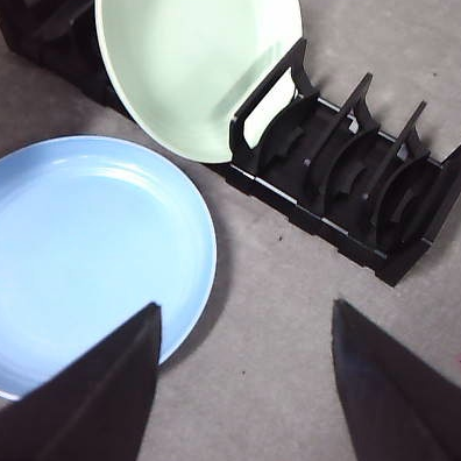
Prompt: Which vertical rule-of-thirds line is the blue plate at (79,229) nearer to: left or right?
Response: left

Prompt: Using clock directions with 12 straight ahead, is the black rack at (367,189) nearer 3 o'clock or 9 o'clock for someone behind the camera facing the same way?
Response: 3 o'clock

